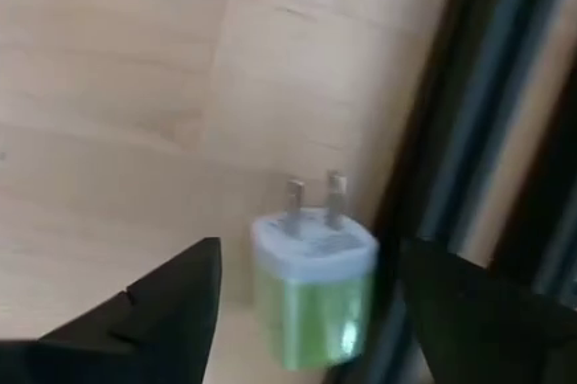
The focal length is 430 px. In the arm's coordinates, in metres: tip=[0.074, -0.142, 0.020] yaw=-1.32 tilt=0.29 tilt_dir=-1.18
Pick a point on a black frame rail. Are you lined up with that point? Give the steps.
Black frame rail: pixel (470, 129)
Going straight down, the gripper lands at: (306, 249)
Offset right in the picture ≈ 0.047 m
Offset up in the picture ≈ 0.029 m
Picture right, in the arm's axes = (cos(yaw), sin(yaw)) = (cos(-1.32), sin(-1.32)) = (0.248, -0.969)
Picture up, in the arm's axes = (-sin(yaw), cos(yaw)) = (0.969, 0.248)
Move = offset right * picture right + offset up * picture up = 0.047 * (0.248, -0.969) + 0.029 * (0.969, 0.248) = (0.040, -0.038) m
Goal = tip + move = (0.074, -0.142) + (0.040, -0.038) = (0.114, -0.180) m
Distance to move = sqrt(0.040^2 + (-0.038)^2) = 0.055 m
Lined up (within 0.02 m)? 0.055 >= 0.02, so no
